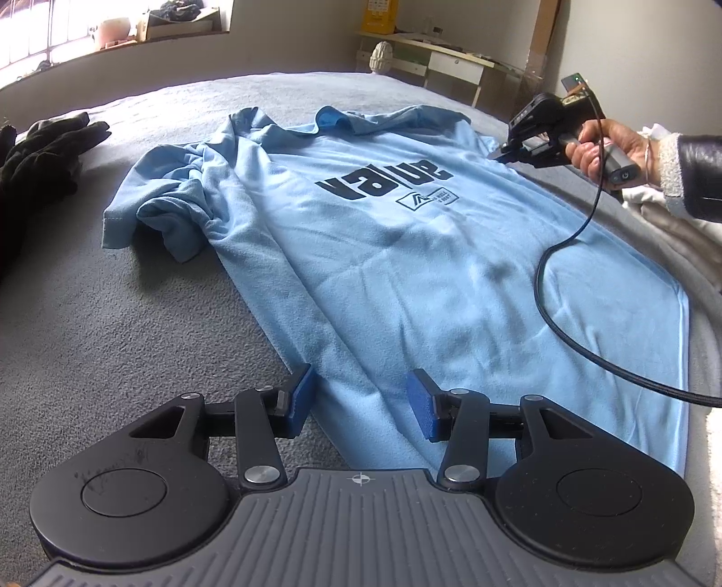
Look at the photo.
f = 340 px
Between the spot at (156,115) and the spot at (280,32), the nearer to the camera turns out to be the spot at (156,115).
Between the spot at (327,416) and the spot at (210,62), the nearer to the camera turns out to be the spot at (327,416).
Between the spot at (613,175) and the spot at (335,80), the nearer to the camera turns out to be the spot at (613,175).
The spot at (511,80) lies at roughly 1295 mm from the camera.
The real-world distance between the spot at (335,80) and the spot at (327,416) is approximately 844 mm.
A straight line from the spot at (613,175) to the spot at (210,62) would be 1478 mm long.
